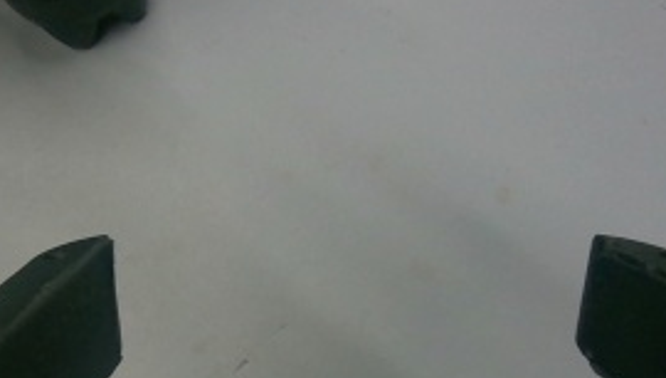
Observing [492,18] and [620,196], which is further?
[492,18]

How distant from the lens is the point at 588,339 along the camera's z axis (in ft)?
0.303

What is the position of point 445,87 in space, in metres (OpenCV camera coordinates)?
(0.044, -0.040, 0.220)

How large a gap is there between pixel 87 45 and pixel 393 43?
0.430 ft

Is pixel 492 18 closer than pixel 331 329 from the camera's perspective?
No

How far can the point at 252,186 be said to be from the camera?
0.658 ft

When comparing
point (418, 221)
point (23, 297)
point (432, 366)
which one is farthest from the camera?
point (418, 221)

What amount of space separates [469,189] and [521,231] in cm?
2.3

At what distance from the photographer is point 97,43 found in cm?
23.3

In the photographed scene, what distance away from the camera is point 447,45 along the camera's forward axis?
0.230m

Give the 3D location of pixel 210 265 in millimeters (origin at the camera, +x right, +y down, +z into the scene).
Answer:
(-43, 27, 186)

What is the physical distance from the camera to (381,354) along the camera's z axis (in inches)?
6.79

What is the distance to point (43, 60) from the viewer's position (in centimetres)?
23.0

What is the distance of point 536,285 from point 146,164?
0.487 feet

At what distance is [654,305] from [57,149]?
0.206 m

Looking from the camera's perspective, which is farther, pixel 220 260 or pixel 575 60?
pixel 575 60

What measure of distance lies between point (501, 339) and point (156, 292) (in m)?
0.117

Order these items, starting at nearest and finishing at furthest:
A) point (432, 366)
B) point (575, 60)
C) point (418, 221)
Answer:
point (432, 366) → point (418, 221) → point (575, 60)

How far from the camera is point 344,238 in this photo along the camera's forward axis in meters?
0.191

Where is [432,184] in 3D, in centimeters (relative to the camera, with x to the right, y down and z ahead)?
(3.6, -0.1, 20.0)

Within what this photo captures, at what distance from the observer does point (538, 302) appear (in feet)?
0.592

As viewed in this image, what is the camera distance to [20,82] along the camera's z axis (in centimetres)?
22.4

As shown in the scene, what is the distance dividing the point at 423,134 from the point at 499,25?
6.4cm
